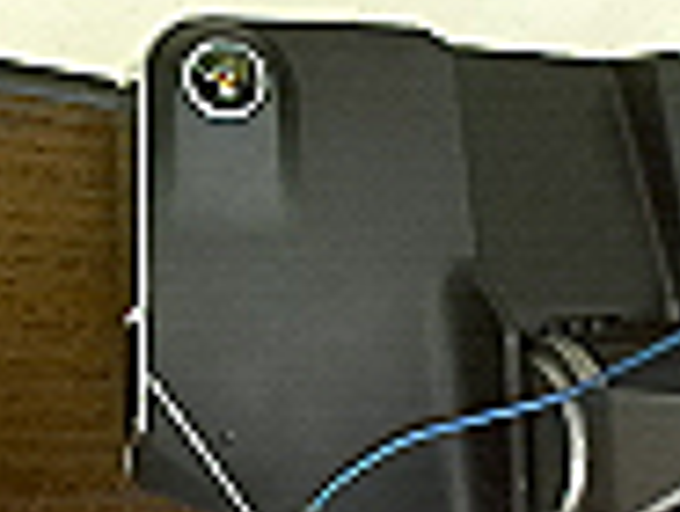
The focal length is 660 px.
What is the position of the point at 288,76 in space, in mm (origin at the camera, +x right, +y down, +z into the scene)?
(-35, -125, 469)

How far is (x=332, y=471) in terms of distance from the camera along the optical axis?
41.2cm

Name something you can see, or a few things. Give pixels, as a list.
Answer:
- thin blue cable (676, 340)

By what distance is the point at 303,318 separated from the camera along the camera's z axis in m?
0.44

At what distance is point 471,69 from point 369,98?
12.0cm

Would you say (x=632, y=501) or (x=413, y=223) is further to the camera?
(x=413, y=223)

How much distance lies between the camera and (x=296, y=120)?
46.4 centimetres

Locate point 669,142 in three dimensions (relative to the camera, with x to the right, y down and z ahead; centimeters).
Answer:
(27.5, -9.5, 53.0)

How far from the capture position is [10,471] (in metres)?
0.62

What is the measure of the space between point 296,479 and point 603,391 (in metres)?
0.19

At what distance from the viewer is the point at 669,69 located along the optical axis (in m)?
0.55

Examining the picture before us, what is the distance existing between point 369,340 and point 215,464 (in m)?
0.12

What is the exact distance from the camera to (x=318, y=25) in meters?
0.48

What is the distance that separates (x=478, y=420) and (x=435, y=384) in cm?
4.2

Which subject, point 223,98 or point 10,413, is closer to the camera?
point 223,98

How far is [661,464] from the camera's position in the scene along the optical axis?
1.075ft

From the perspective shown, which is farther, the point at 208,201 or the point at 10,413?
the point at 10,413

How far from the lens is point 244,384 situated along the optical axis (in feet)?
1.38
